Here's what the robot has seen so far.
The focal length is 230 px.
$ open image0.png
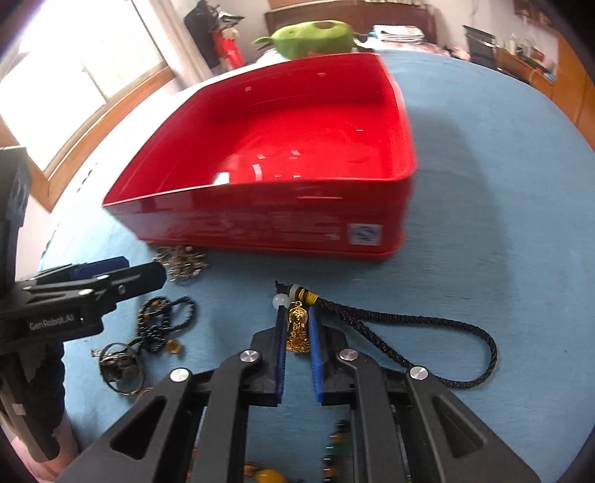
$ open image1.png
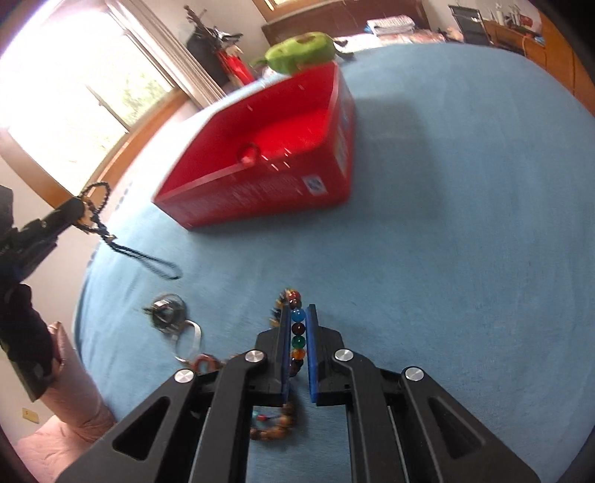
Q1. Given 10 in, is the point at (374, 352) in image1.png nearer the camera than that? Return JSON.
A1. {"answer": true}

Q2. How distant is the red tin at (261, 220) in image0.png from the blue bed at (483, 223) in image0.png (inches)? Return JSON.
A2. {"answer_in": 5.9}

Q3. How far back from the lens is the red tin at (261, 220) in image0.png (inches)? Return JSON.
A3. {"answer_in": 4.4}

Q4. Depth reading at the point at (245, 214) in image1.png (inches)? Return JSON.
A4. {"answer_in": 9.6}

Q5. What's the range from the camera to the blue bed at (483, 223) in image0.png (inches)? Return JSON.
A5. {"answer_in": 4.7}

